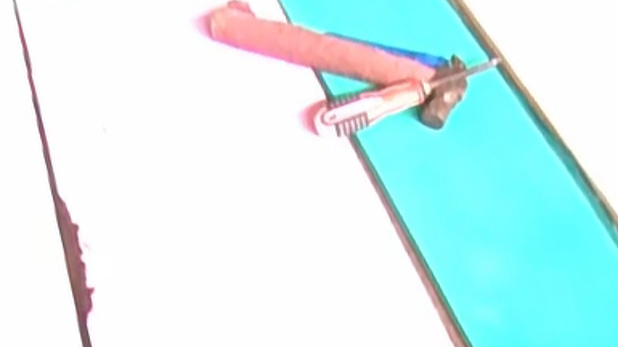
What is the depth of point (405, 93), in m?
0.842
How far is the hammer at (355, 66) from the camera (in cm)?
88.2
